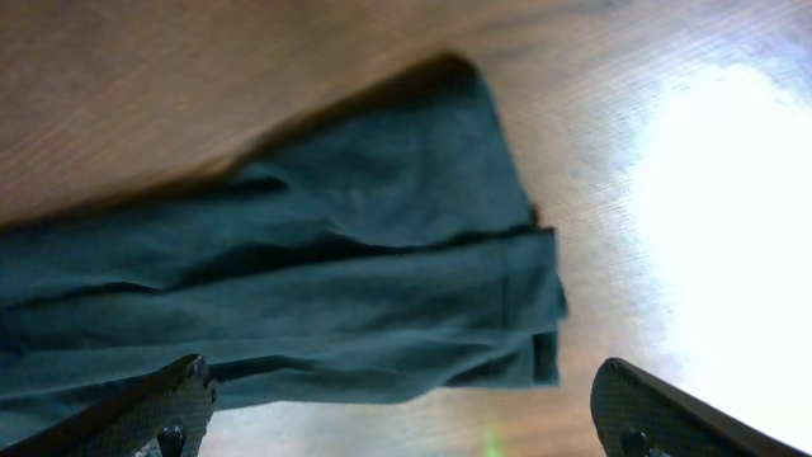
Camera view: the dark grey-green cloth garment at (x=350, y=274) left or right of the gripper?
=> left
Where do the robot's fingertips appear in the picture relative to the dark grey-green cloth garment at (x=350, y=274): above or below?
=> below
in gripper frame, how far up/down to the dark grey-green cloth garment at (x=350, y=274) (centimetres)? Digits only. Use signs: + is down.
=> 3.7
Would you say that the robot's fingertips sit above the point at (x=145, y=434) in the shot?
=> yes
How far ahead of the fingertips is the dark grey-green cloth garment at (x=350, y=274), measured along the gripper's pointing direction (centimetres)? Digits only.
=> 10.7
